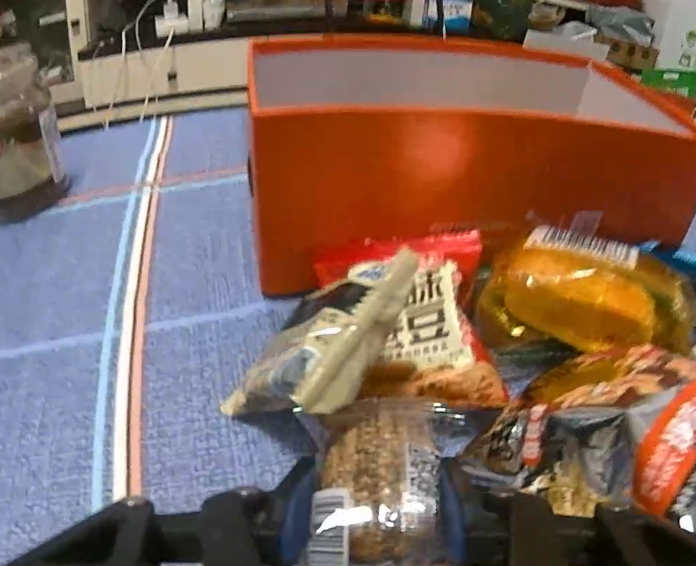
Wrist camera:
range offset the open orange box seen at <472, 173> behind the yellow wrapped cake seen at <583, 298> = 39 millimetres
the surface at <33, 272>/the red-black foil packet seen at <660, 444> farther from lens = the surface at <33, 272>
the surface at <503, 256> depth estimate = 235 millimetres
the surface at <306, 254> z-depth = 262 millimetres
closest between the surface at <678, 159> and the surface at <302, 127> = the surface at <302, 127>
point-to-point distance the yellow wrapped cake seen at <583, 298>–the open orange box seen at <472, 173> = 83 millimetres
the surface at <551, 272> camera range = 218 millimetres
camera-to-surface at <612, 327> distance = 207 millimetres
